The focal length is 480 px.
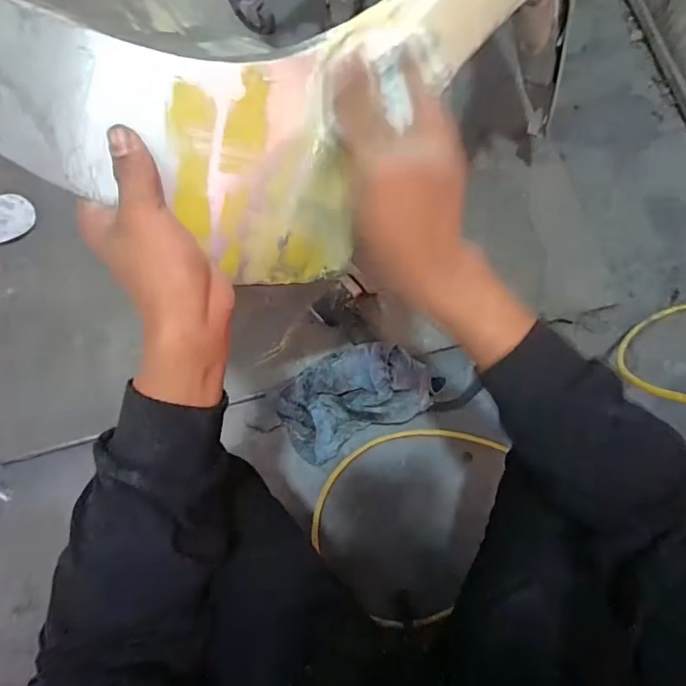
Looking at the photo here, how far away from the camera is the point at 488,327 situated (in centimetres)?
32.5

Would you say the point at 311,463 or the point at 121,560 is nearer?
the point at 121,560

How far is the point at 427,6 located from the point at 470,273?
0.201 meters

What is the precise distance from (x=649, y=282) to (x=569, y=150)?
0.859 feet

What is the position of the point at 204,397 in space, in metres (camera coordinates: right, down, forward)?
(-0.086, 0.034, 0.300)

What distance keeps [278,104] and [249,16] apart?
0.684m

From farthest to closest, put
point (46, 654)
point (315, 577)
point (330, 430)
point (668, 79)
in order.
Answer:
point (668, 79)
point (330, 430)
point (315, 577)
point (46, 654)

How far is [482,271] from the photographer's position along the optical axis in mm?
326

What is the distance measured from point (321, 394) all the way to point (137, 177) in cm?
46.1

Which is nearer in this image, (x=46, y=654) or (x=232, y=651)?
(x=46, y=654)

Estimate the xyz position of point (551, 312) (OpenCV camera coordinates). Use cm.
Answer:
(32.9, -4.8, 75.3)

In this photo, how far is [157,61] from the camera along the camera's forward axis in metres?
0.280

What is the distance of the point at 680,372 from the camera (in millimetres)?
755

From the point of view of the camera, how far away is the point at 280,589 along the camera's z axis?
41.8 centimetres

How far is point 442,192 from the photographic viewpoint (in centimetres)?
30.5

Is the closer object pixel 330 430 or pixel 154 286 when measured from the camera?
pixel 154 286

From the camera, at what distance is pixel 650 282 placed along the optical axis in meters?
0.781

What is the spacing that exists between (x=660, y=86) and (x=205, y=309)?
0.983 m

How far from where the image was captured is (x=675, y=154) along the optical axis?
0.835 meters

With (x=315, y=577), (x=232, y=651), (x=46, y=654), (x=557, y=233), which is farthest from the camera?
(x=557, y=233)

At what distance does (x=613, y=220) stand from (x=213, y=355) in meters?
0.774

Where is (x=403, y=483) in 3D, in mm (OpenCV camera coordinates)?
(91, 209, 719)

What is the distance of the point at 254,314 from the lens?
2.483ft
